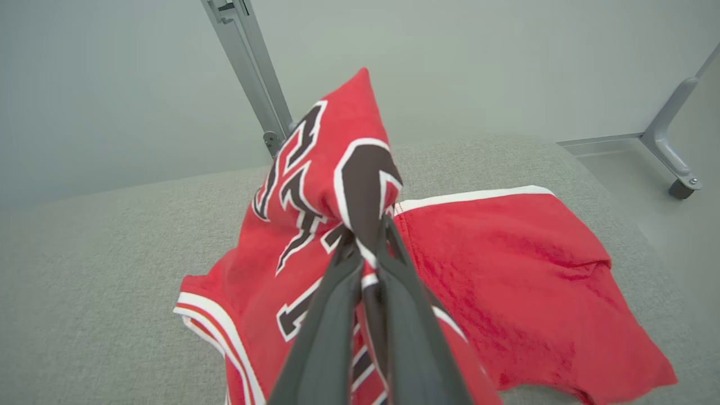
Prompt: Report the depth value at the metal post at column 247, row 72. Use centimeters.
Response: The depth is 55.1 cm.

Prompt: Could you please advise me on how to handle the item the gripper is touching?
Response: Pinch it gently and lift slowly.

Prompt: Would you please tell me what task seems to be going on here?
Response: The gripper seems to be picking up or arranging a piece of clothing.

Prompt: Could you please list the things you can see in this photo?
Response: I can see red fabric items with white and black details, a gripper, a grey textured surface, a pale panel, and a metal leg with a caster wheel.

